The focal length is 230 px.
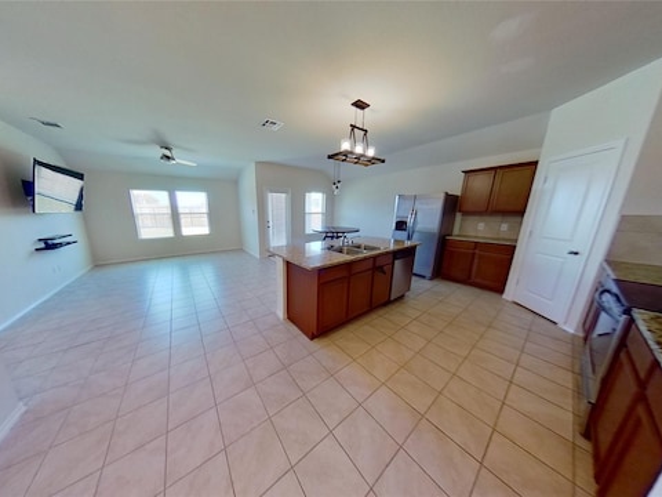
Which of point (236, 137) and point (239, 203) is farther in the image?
point (239, 203)

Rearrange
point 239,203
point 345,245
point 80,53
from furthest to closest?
1. point 239,203
2. point 345,245
3. point 80,53

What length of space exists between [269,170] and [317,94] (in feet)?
10.2

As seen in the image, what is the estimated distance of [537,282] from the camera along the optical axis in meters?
3.39

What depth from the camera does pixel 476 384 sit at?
2.06m

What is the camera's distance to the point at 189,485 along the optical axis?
1.07 meters

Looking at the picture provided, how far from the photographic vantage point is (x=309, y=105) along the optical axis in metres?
2.53

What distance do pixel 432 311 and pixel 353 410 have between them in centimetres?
198

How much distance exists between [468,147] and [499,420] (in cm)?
388

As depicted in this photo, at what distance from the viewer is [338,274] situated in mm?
2411

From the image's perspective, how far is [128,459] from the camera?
111 centimetres

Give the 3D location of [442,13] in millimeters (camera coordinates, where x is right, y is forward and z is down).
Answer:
(623, 1525, -1445)

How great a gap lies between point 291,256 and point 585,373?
2.44m

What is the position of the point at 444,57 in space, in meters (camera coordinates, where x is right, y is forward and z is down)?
(0.81, 1.94, -1.49)

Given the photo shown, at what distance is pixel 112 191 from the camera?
4323mm

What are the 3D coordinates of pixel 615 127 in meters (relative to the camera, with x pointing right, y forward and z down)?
(2.57, 2.63, -1.13)

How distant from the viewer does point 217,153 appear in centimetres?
406

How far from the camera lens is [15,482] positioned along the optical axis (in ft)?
3.00

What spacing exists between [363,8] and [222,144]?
9.86 ft

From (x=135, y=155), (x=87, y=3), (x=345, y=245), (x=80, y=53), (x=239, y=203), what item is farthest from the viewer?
(x=239, y=203)

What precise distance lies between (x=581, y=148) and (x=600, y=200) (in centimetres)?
61

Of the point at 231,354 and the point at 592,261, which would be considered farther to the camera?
the point at 592,261

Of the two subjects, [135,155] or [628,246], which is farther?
[135,155]
